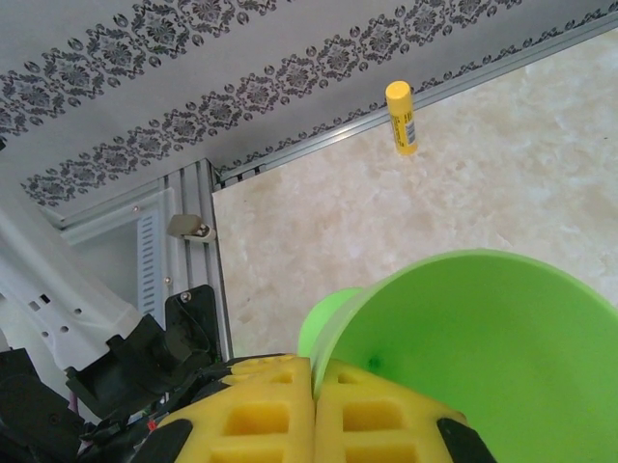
point [304, 387] vs point [537, 412] nearer camera: Point [304, 387]
point [199, 393] vs point [354, 210] nearer camera: Point [199, 393]
point [562, 163] vs point [71, 327] nearer camera: Point [71, 327]
point [328, 257] depth from viewpoint: 18.4 inches
